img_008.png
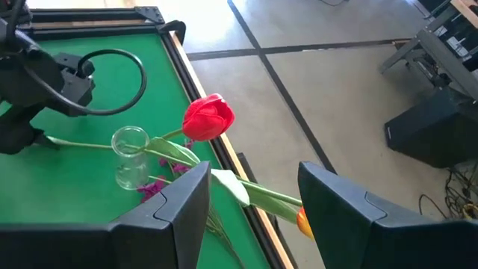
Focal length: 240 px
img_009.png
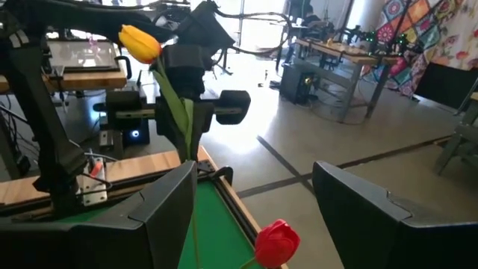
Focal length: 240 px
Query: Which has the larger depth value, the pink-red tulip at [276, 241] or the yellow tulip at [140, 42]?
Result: The yellow tulip
